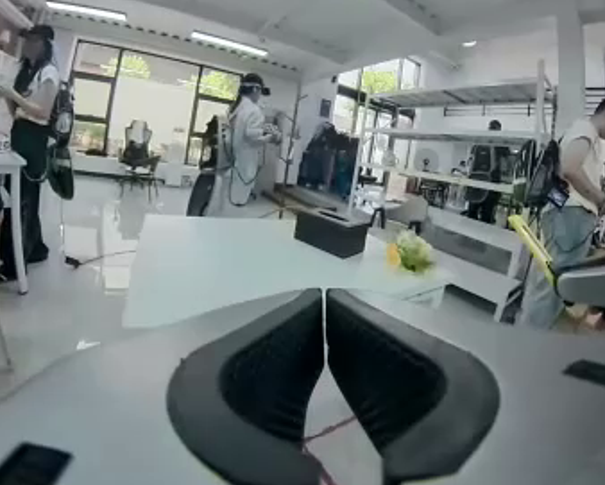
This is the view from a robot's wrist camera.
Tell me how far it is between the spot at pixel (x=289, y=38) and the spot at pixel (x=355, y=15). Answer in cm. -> 121.0 centimeters
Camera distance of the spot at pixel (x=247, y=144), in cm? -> 185.6 centimeters
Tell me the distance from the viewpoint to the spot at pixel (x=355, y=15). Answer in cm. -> 248.8 centimeters
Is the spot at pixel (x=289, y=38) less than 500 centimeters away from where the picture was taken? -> yes
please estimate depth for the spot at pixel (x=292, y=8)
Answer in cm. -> 253.3 centimeters
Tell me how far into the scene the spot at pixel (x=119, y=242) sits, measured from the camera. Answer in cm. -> 231.3 centimeters
